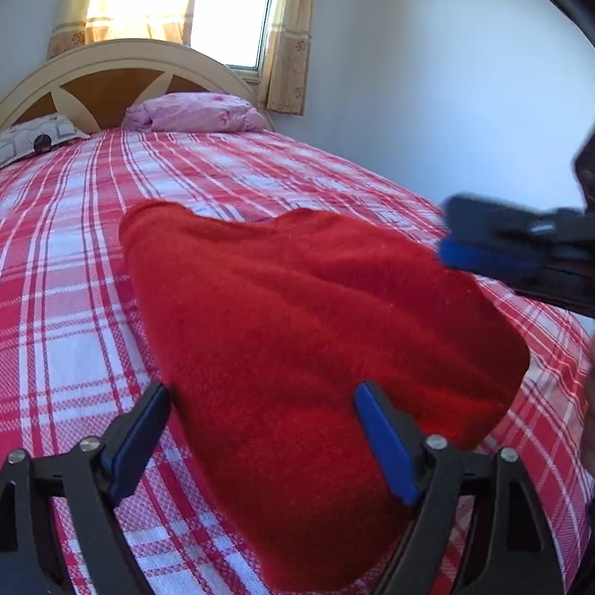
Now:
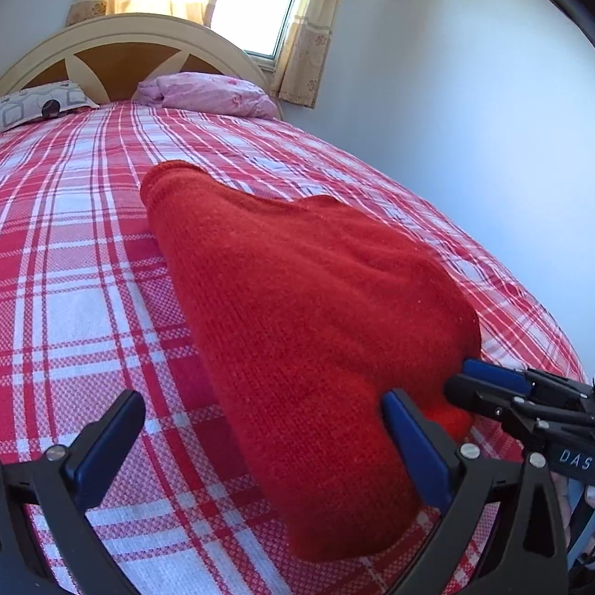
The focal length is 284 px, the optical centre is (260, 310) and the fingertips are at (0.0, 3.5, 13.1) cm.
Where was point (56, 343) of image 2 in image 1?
[57, 388]
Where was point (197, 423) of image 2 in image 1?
[187, 458]
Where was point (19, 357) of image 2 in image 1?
[26, 402]
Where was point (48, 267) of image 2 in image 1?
[46, 313]
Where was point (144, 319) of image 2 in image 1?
[136, 360]
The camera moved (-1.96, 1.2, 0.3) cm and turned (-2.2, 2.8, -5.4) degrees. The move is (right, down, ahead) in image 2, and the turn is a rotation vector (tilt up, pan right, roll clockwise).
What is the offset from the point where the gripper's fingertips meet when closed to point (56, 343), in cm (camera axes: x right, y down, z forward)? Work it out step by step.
In image 1: (57, 388)
Lens distortion: too large to triangulate
Estimated depth ~ 13.1 cm
Right of the camera ~ -11.7 cm
Down from the camera ~ 1.9 cm
From the fingertips = (right, down, depth) - fingertips = (-11.7, 1.9, 13.1) - (0.0, 3.5, 13.1) = (-11.7, -1.6, 0.0) cm
Is that point where the fingertips would close? no
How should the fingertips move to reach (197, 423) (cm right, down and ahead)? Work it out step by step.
In image 1: (187, 458)
Lens distortion: too large to triangulate
Estimated depth ~ 12.4 cm
Right of the camera ~ -3.0 cm
Down from the camera ~ 5.4 cm
From the fingertips = (right, down, depth) - fingertips = (-3.0, 5.4, 12.4) - (0.0, 3.5, 13.1) = (-3.0, 1.9, -0.7) cm
Is that point where the fingertips would close? maybe
